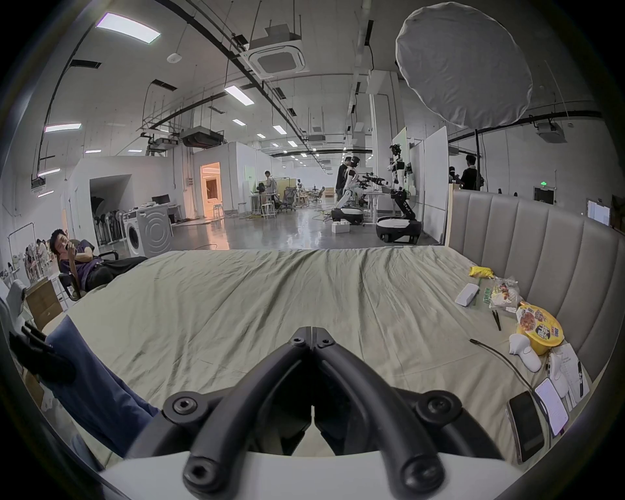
**Where along the depth axis is the surface at [306, 224], counting from the camera?
[a] 1510.0 centimetres [b] 819.3 centimetres [c] 444.5 centimetres**
[c]

**Checking: how far is the surface at [338, 266] from my camera right now?
[a] 79.2 centimetres [b] 54.3 centimetres [c] 37.2 centimetres**
[a]

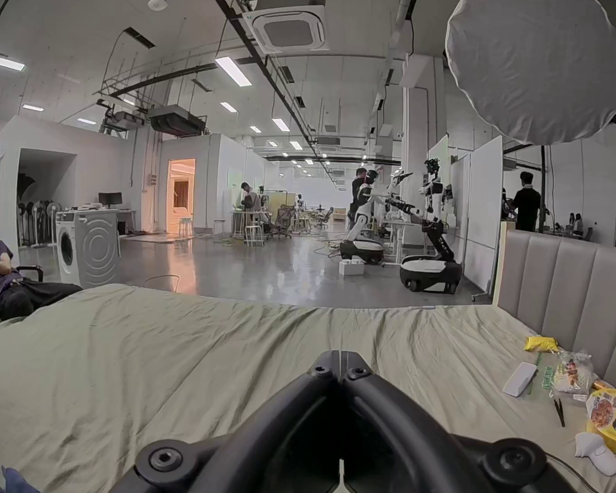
**Where along the depth axis is the surface at [278, 199], counting from the camera?
[a] 3130.7 centimetres [b] 1130.0 centimetres [c] 678.9 centimetres [d] 1880.9 centimetres**
[c]

**Checking: how far is the surface at [248, 262] from my camera right now?
[a] 428.3 centimetres [b] 226.9 centimetres**
[a]

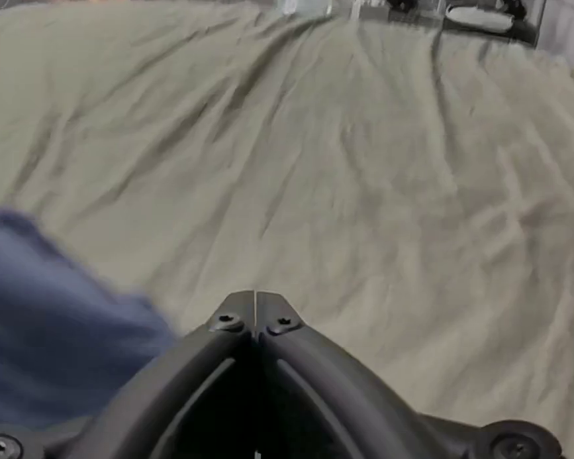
**Where along the depth axis is the surface at [459, 240], counting from the camera?
[a] 29.0 centimetres [b] 18.6 centimetres [c] 7.6 centimetres [d] 11.9 centimetres**
[a]

**Checking: how far is the surface at [366, 39] from my camera right now?
[a] 70.0 centimetres [b] 284.2 centimetres [c] 178.1 centimetres [d] 111.6 centimetres**
[a]

